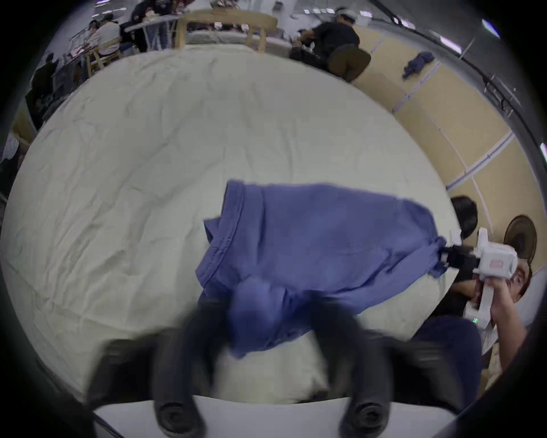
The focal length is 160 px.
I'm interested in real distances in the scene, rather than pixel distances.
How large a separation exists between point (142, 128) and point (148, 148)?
5.0cm

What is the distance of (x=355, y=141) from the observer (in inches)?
12.10

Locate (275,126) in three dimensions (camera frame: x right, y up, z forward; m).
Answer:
(0.003, 0.149, 0.231)

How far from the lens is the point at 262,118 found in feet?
0.755

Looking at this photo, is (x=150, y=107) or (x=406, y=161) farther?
(x=406, y=161)

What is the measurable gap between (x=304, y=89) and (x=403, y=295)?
52.1 centimetres

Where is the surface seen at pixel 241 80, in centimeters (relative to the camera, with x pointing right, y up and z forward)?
(-7.4, 31.7, 27.4)

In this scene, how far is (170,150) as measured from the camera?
0.520ft

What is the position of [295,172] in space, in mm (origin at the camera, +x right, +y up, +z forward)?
(28, 62, 205)

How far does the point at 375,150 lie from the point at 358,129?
0.076m

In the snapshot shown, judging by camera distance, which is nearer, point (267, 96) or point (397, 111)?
point (267, 96)

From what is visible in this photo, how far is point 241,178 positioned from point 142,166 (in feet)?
0.394

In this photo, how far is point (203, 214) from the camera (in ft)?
0.479

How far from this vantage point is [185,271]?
12.1 cm

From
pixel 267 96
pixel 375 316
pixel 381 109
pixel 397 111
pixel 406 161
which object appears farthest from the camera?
pixel 397 111

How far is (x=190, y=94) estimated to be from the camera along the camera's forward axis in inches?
8.22

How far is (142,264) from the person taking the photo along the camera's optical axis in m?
0.109

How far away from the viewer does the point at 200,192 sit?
6.02 inches

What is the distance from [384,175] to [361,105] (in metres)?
0.468

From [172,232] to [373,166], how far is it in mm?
368

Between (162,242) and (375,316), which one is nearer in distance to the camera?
(162,242)

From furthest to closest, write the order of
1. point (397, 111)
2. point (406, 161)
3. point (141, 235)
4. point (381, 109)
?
point (397, 111) → point (381, 109) → point (406, 161) → point (141, 235)

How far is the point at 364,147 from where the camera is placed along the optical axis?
0.312 meters
